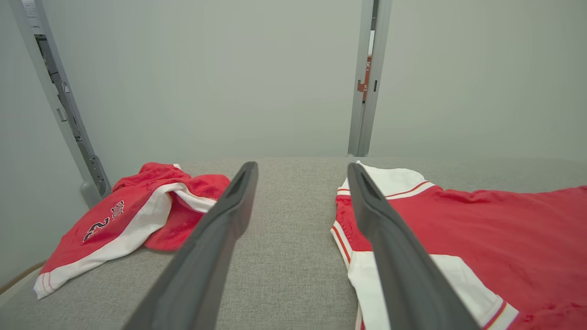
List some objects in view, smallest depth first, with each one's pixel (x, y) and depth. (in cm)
red and white shirt: [519, 260], 23.7 cm
red and white shirt: [158, 207], 25.4 cm

